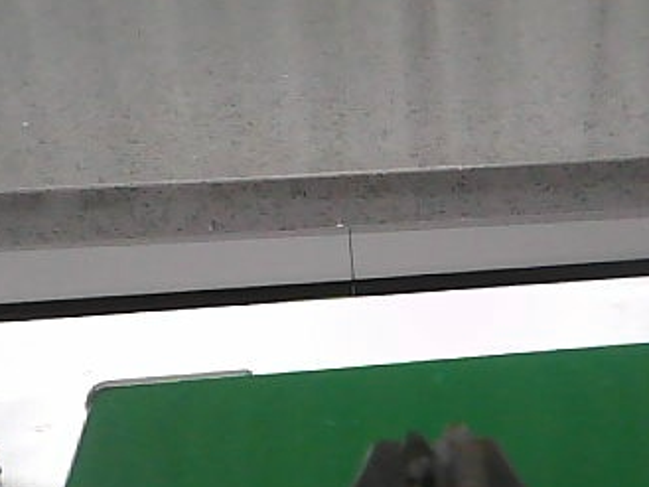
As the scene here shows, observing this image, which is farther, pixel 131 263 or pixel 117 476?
pixel 131 263

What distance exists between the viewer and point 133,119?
724mm

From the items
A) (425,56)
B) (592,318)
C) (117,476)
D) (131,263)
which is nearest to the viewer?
(117,476)

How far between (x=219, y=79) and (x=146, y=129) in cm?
10.6

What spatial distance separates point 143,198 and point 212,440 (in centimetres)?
22.8

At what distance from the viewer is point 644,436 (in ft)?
1.37

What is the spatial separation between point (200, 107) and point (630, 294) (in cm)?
34.2

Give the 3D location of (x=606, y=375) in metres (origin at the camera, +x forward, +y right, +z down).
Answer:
(0.459, 0.137, 0.064)

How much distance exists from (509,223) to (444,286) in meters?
0.07

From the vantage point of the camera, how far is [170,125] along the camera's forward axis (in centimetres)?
70.9

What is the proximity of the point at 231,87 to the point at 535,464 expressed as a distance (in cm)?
45.2

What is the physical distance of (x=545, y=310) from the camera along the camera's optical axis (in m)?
0.63

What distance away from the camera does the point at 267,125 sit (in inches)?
27.49

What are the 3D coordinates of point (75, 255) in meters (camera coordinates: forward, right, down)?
(0.660, -0.162, 0.008)

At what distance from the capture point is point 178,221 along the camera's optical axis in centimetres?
64.0

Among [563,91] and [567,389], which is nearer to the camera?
[567,389]

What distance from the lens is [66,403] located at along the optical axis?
592 mm

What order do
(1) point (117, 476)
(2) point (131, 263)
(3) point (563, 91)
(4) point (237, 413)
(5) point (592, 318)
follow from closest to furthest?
1. (1) point (117, 476)
2. (4) point (237, 413)
3. (5) point (592, 318)
4. (2) point (131, 263)
5. (3) point (563, 91)

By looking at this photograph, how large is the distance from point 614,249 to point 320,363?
0.23 meters

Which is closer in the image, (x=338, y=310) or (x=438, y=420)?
(x=438, y=420)

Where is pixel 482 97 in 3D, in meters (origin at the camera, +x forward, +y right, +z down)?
(0.724, 0.119, -0.110)

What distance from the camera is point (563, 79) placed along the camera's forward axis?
0.75 m

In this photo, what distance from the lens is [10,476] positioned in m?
0.54
